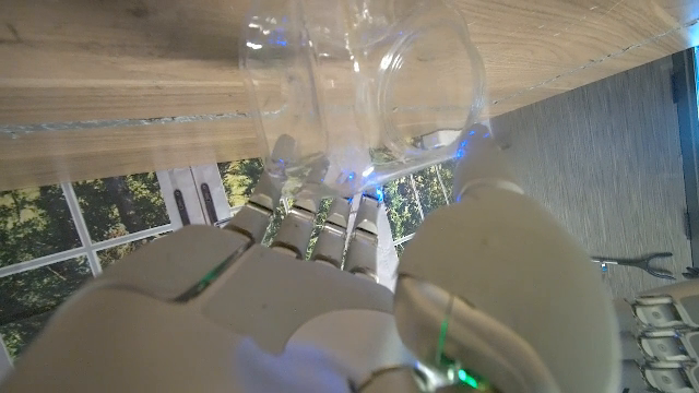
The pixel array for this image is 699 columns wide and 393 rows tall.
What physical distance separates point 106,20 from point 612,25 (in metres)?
0.44

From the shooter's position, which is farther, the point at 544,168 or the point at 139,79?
the point at 544,168

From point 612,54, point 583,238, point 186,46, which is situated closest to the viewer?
point 186,46

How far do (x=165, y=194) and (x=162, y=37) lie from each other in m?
0.40

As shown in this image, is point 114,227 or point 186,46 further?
point 114,227

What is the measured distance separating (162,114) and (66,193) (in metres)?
0.33

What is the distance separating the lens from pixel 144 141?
294mm

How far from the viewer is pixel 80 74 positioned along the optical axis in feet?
0.52

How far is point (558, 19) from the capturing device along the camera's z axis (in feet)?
0.74

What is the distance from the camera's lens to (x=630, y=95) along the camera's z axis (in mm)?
1116

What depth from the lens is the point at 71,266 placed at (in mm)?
394

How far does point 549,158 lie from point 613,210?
0.37 metres

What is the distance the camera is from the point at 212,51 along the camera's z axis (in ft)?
0.54

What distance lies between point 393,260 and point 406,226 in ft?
0.33

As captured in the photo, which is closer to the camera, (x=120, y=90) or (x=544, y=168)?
(x=120, y=90)

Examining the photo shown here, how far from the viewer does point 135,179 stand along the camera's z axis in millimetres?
435

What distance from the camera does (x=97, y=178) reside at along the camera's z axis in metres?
0.41

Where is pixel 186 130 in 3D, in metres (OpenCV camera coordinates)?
(-0.198, -0.082, 0.288)

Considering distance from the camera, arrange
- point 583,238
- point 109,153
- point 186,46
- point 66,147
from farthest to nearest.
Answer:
point 583,238, point 109,153, point 66,147, point 186,46

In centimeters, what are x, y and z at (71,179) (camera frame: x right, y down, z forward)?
(-43.9, -3.7, 38.0)

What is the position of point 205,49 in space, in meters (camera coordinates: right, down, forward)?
(-0.097, -0.095, 0.160)

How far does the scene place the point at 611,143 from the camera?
3.907 feet

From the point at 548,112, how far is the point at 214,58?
1.65m
